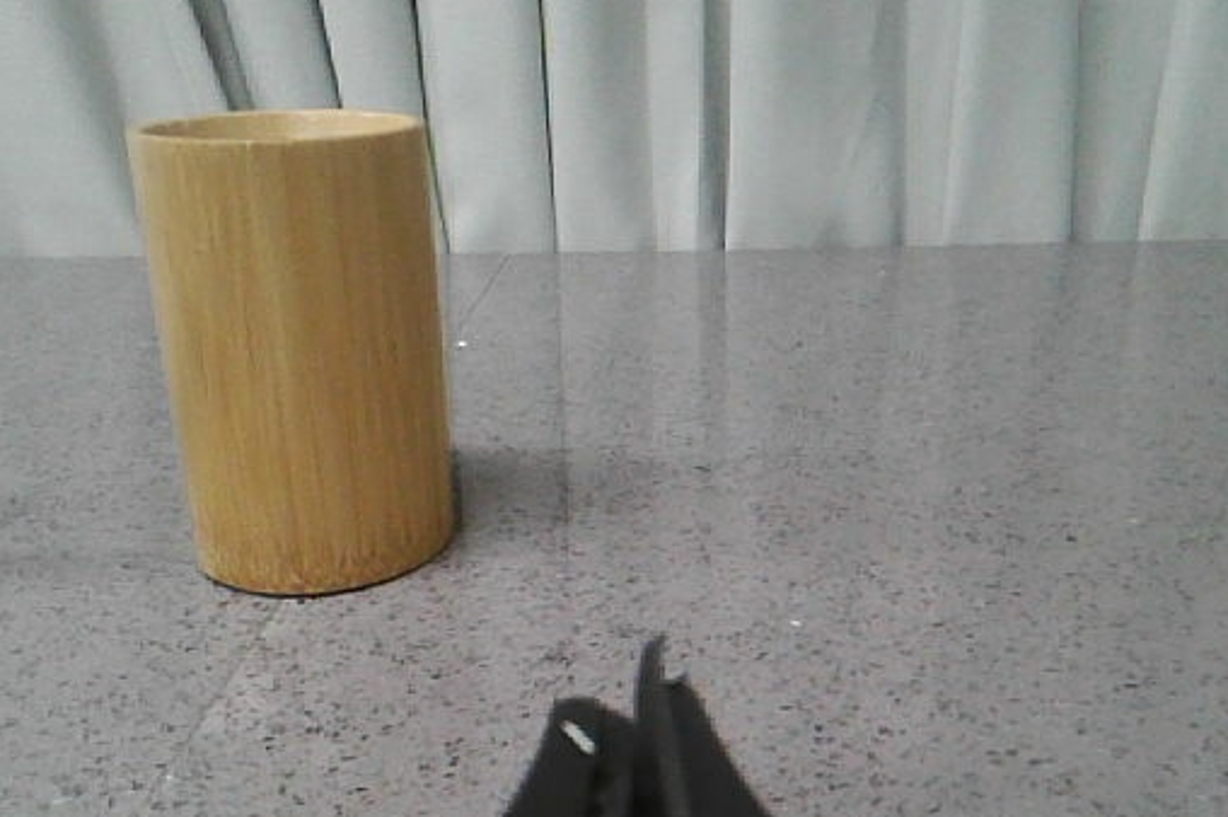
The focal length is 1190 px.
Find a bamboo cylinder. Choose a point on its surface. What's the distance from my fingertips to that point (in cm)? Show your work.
Where the fingertips would meet: at (636, 784), depth: about 11.7 cm
Bamboo cylinder: at (298, 344), depth: about 32.2 cm
Ahead = object depth - fingertip depth = 32.2 - 11.7 = 20.5 cm
Right of the fingertips: about -8.6 cm
Down from the fingertips: about -6.3 cm
Straight-line distance = sqrt(ahead^2 + right^2 + down^2) = sqrt(20.5^2 + (-8.6)^2 + (-6.3)^2) = 23.1 cm
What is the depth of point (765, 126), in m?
0.726
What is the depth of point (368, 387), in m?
0.334
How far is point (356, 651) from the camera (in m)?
0.320
